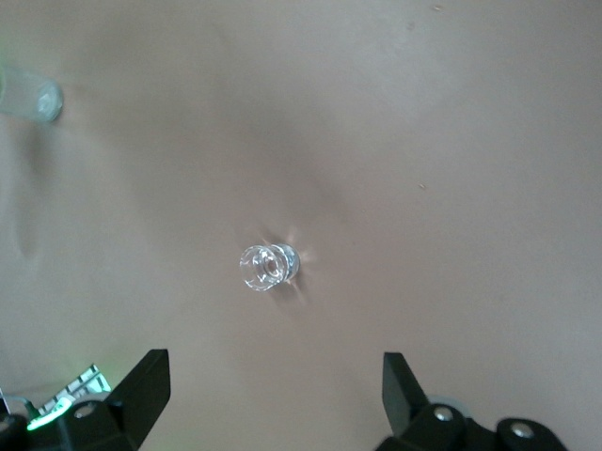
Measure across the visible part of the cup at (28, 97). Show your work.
Real size ≈ 7.2 cm
Endpoints: (23, 118), (34, 73)
Size in pixels = √((34 - 23)² + (118 - 73)²) = 46 px
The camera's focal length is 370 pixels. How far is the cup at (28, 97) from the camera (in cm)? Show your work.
Distance = focal length · real size / size in pixels = 370 · 7.2 / 46 = 57.9 cm
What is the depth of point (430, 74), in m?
0.369
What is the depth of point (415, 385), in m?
0.121
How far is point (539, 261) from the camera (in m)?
0.337
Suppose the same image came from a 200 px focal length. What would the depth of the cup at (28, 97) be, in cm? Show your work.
Distance = focal length · real size / size in pixels = 200 · 7.2 / 46 = 31.3 cm
